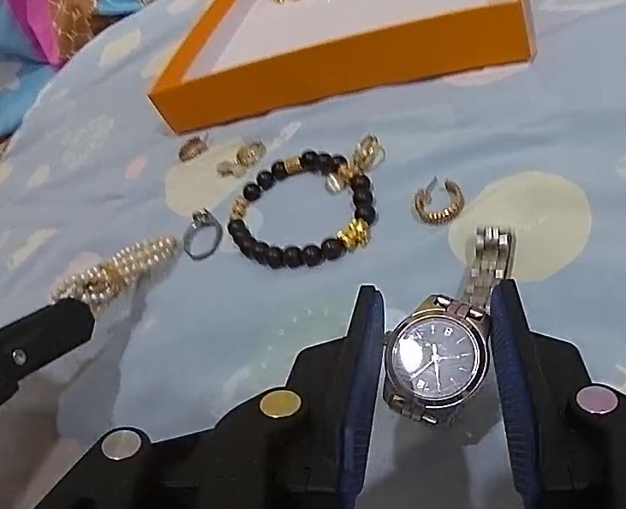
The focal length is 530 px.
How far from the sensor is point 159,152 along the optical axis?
1.005 feet

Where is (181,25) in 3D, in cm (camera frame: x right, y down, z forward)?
(-12.4, -19.3, 42.7)

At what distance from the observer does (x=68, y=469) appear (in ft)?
0.66

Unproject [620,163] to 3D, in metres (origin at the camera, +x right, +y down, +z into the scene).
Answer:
(0.106, -0.030, 0.160)

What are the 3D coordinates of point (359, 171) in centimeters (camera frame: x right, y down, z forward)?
(1.9, -3.4, 21.4)

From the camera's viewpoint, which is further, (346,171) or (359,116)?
(359,116)

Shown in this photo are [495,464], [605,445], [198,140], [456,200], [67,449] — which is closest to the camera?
[605,445]

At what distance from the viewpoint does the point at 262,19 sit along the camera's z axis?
1.170 feet

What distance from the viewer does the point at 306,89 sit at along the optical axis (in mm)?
255

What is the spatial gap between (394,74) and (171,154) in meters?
0.14

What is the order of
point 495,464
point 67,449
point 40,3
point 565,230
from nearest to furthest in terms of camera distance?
1. point 495,464
2. point 565,230
3. point 67,449
4. point 40,3

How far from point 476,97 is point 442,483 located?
15.7 centimetres

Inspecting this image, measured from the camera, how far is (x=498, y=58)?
0.702ft

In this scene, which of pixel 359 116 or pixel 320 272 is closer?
pixel 320 272

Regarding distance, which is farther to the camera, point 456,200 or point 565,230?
point 456,200

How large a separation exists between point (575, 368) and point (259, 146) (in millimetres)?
201

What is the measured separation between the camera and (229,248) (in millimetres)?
227

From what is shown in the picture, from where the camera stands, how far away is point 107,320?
0.24 m

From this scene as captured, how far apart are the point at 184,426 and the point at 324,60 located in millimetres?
170

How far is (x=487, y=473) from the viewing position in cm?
13.0

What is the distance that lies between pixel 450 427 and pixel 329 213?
0.331ft

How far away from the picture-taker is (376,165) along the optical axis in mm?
214

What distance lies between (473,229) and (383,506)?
96mm
